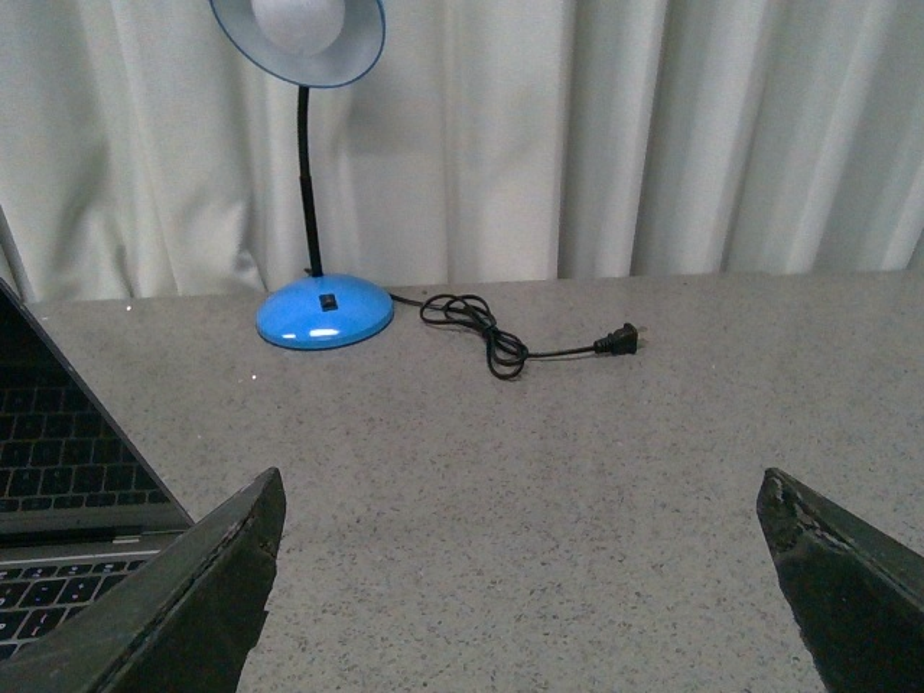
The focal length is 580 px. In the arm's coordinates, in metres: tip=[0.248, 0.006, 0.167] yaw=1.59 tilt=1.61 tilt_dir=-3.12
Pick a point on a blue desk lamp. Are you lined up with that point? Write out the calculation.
Blue desk lamp: pixel (319, 44)
Spot straight below the gripper: below the image
Error right in the image ≈ -0.108 m
Error up in the image ≈ 0.372 m
Image right, in the arm's axes = (cos(yaw), sin(yaw)) = (cos(1.59), sin(1.59)) = (-0.019, 1.000)
Image up, in the arm's axes = (-sin(yaw), cos(yaw)) = (-1.000, -0.019)
Move = error right * image right + error up * image up = -0.108 * (-0.019, 1.000) + 0.372 * (-1.000, -0.019) = (-0.370, -0.115) m
Target = tip + move = (0.248, 0.006) + (-0.370, -0.115) = (-0.122, -0.109) m
Distance to move = sqrt((-0.370)^2 + (-0.115)^2) = 0.387 m
Lined up (within 0.02 m)? 0.387 >= 0.02, so no
